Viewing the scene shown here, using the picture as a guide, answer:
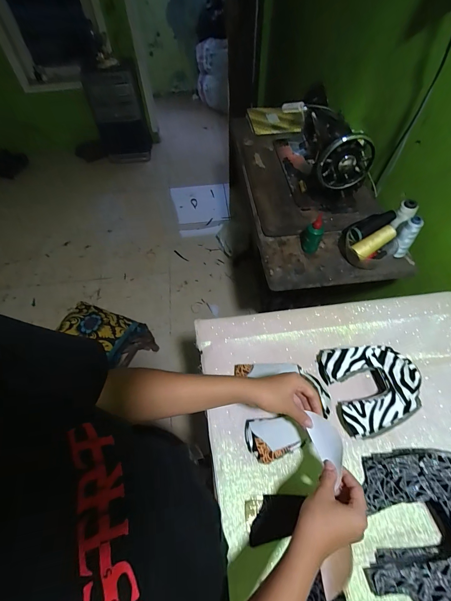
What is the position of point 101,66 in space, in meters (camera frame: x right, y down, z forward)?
(-0.740, -1.400, 1.745)

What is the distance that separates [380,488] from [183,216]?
1925 millimetres

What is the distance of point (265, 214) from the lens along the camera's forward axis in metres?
0.861

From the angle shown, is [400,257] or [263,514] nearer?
[263,514]

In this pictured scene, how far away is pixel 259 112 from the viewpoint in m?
1.157

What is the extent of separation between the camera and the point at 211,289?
162.0 centimetres

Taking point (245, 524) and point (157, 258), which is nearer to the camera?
point (245, 524)

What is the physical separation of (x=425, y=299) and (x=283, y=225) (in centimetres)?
40.0

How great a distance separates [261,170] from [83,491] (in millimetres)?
973

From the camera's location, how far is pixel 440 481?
0.431 meters

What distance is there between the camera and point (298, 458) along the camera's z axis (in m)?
0.511

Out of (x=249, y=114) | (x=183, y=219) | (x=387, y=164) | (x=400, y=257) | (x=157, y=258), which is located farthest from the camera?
(x=183, y=219)

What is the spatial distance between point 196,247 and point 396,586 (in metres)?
1.666

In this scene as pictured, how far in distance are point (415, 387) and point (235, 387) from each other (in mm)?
332

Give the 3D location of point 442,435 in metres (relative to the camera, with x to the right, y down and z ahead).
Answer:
(0.389, 0.242, 0.525)

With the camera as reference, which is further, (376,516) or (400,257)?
(400,257)

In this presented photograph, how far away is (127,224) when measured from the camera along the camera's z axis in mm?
1892

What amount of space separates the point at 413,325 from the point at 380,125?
72.8 cm

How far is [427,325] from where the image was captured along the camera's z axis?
2.108 ft

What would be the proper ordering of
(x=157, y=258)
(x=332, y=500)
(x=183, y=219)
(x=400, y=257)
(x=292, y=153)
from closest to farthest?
1. (x=332, y=500)
2. (x=400, y=257)
3. (x=292, y=153)
4. (x=157, y=258)
5. (x=183, y=219)

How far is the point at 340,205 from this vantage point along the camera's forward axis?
83.7 centimetres

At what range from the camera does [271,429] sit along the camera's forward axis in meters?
0.514

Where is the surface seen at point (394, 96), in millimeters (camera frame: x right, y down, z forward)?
(537, -649, 930)
